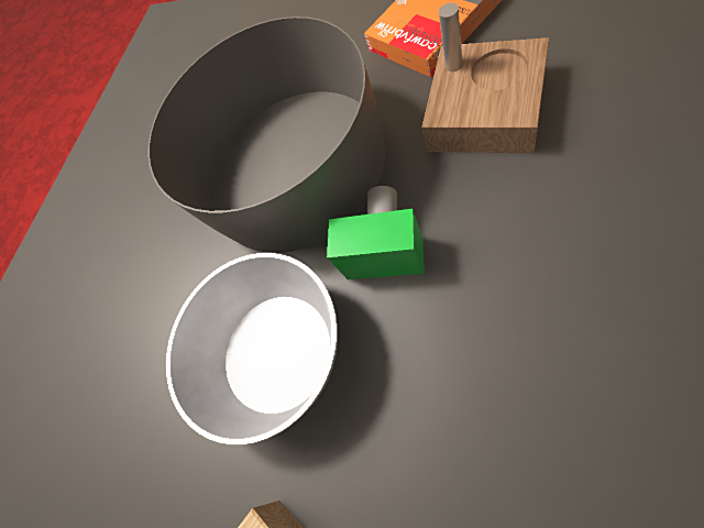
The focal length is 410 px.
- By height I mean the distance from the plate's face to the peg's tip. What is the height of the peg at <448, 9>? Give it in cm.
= 5.0
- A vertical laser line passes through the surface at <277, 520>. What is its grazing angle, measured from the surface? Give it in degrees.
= 0
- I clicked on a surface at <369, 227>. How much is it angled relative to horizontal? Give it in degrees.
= 0
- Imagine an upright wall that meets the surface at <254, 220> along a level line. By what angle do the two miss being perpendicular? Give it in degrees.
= 89
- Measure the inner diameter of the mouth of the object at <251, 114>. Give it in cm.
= 18.7
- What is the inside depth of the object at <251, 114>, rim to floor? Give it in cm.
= 7.9
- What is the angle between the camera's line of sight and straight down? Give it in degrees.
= 29
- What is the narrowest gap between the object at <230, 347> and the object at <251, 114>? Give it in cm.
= 1.8
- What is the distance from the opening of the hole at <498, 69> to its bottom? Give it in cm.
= 0.4
